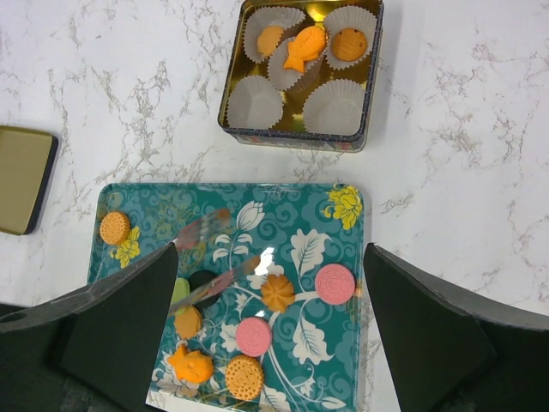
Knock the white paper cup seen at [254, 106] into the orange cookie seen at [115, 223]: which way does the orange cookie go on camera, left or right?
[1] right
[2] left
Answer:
[2]
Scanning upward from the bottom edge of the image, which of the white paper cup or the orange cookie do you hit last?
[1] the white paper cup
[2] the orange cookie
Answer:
[1]
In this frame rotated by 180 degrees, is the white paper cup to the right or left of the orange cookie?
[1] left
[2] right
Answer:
[1]
